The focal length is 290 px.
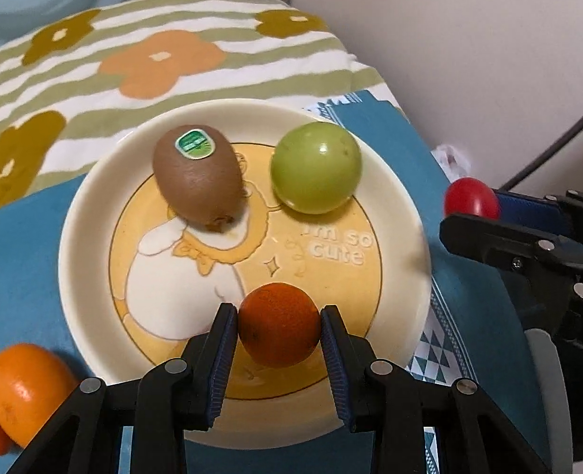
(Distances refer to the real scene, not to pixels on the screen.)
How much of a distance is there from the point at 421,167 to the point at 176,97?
46.2cm

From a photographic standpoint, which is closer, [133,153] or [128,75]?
[133,153]

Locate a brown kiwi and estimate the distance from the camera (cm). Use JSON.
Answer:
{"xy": [199, 180], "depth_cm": 14.1}

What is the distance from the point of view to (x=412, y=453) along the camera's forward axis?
1.79 inches

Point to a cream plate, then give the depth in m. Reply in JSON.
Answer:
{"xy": [92, 214], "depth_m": 0.134}

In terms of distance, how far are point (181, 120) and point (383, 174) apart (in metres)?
0.133

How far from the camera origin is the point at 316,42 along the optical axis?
604 mm

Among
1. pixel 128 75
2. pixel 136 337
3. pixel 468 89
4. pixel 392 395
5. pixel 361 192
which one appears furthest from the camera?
pixel 468 89

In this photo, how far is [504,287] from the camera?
0.623ft

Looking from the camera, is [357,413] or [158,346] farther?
[158,346]

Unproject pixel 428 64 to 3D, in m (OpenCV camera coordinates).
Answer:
(0.375, -0.465, 0.627)

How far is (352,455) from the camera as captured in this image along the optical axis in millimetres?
127

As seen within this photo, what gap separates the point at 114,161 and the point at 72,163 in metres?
0.338

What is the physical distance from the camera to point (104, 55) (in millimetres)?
493

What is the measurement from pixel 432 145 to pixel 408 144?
23.91 inches

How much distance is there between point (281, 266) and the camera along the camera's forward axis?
0.541 feet

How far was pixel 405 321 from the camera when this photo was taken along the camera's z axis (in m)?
0.138

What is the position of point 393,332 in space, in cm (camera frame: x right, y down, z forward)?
(5.3, 4.9, 13.9)

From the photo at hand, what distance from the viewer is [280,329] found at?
10.6cm

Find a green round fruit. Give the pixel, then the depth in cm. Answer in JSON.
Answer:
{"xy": [316, 167], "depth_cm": 14.7}
